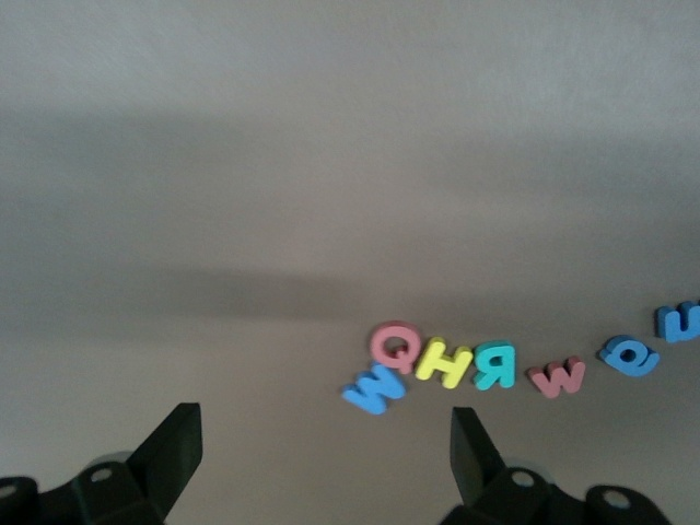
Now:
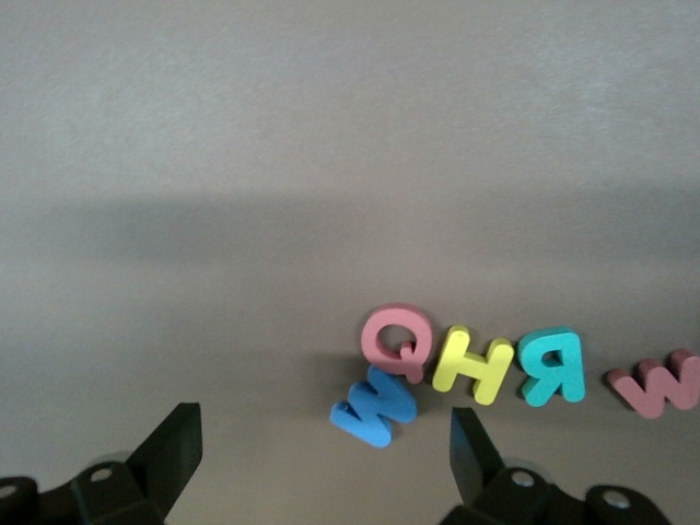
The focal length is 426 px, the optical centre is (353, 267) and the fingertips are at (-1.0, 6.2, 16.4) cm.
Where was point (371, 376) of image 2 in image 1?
[374, 368]
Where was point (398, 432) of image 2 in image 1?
[390, 405]
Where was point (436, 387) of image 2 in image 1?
[419, 377]
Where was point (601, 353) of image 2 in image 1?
[526, 357]
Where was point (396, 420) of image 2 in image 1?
[390, 397]
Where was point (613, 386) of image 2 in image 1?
[531, 378]
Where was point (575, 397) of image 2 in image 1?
[508, 385]
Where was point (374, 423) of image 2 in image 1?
[374, 399]
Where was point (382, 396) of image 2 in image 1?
[381, 381]
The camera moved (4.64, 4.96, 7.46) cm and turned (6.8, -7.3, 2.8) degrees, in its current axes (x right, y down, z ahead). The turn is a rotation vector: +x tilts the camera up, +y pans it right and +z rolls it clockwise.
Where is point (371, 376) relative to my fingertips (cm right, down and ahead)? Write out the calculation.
Same point in image 1: (374, 368)
Lens distortion: small
Corrected for the turn = (374, 368) rotated by (-6.8, 7.3, -2.8) degrees = (437, 423)
Parallax in x = 437 - 371 = 66 px
Pixels from centre = 437 - 353 = 84 px
Depth = (focal length * move right - pixels from centre * move ahead) / parallax = (426 * 4.64 - 84 * 7.46) / 66 = (1976.64 - 626.64) / 66 = 1350 / 66 = 20.5 cm
Right of the camera = (x - centre x) * depth / focal length = (371 - 353) * 20.5 / 426 = 0.9 cm
Down from the camera = (y - centre y) * depth / focal length = (376 - 267) * 20.5 / 426 = 5.2 cm
From the fingertips = (right, down, depth) - fingertips = (0.9, 5.2, 20.5) - (-1.0, 6.2, 16.4) = (1.9, -1.0, 4.1) cm
Between the fingers? no
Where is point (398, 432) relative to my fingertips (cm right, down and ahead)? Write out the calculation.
Same point in image 1: (390, 405)
Lens distortion: small
Corrected for the turn = (390, 405) rotated by (-6.8, 7.3, -2.8) degrees = (457, 464)
Parallax in x = 457 - 398 = 59 px
Pixels from centre = 457 - 353 = 104 px
Depth = (focal length * move right - pixels from centre * move ahead) / parallax = (426 * 4.64 - 104 * 7.46) / 59 = (1976.64 - 775.84) / 59 = 1200.8 / 59 = 20.4 cm
Right of the camera = (x - centre x) * depth / focal length = (398 - 353) * 20.4 / 426 = 2.2 cm
Down from the camera = (y - centre y) * depth / focal length = (432 - 267) * 20.4 / 426 = 7.9 cm
From the fingertips = (right, down, depth) - fingertips = (2.2, 7.9, 20.4) - (-1.0, 6.2, 16.4) = (3.2, 1.7, 4.0) cm
Between the fingers? no
